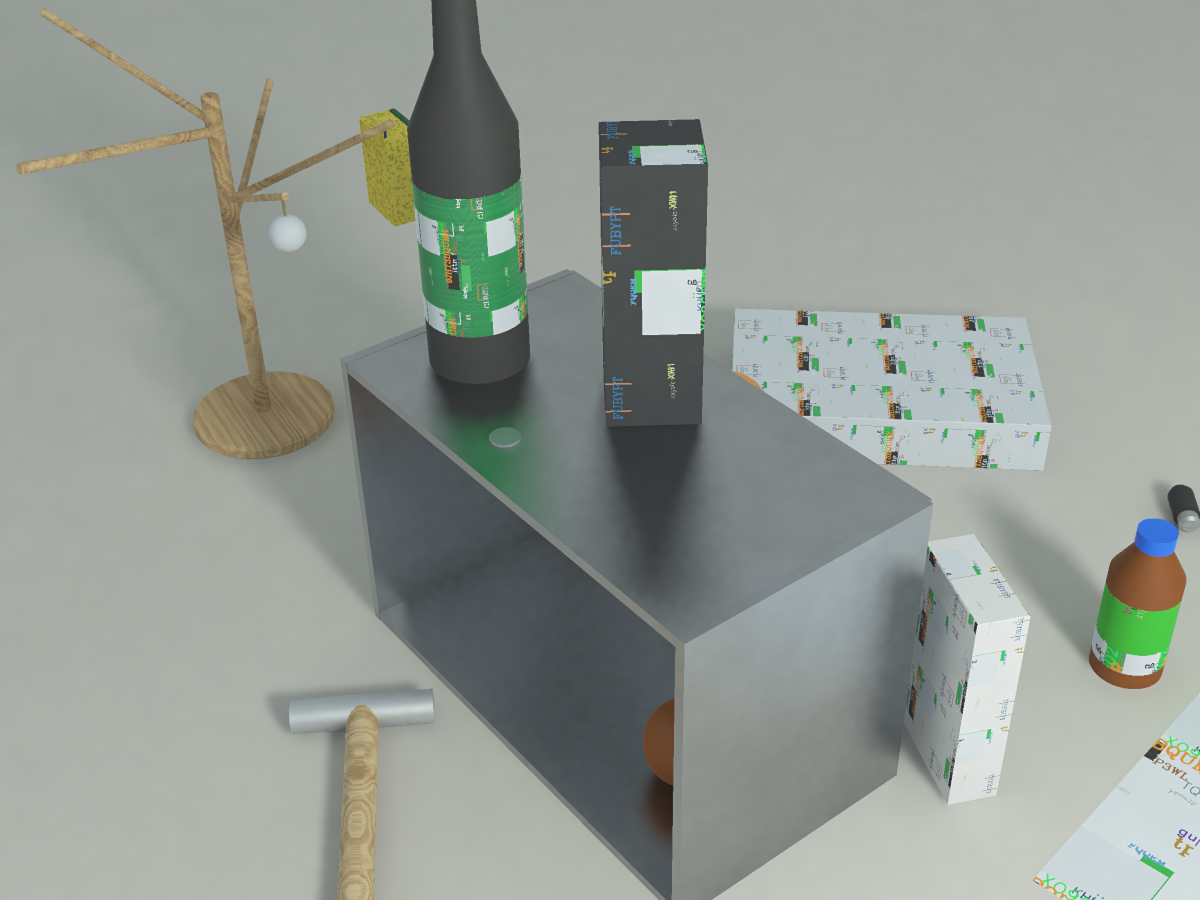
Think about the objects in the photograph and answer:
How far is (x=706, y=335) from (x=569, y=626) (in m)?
0.48

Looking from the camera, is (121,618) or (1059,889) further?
(121,618)

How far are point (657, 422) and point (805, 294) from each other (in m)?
0.69

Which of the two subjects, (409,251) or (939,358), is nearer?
(939,358)

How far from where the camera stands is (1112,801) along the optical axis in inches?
45.79

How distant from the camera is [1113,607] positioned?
4.022ft

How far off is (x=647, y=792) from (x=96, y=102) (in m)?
1.48

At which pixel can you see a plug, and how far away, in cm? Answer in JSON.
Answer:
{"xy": [1184, 508], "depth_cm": 140.7}

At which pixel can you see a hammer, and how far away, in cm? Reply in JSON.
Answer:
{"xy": [360, 767], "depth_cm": 116.9}

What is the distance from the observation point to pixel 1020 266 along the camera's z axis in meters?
1.80

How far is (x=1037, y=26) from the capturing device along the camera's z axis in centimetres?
238.1

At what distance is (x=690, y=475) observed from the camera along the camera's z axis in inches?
41.95

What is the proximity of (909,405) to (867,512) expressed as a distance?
480 millimetres

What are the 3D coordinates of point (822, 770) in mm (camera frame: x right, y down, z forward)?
(156, 225, 1111)

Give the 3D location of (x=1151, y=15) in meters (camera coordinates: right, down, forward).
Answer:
(0.838, -0.660, 2.409)

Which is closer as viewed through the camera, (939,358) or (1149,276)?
(939,358)

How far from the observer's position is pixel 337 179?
2008 millimetres

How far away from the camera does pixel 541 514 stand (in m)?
1.03

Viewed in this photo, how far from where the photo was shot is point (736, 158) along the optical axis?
203.6cm
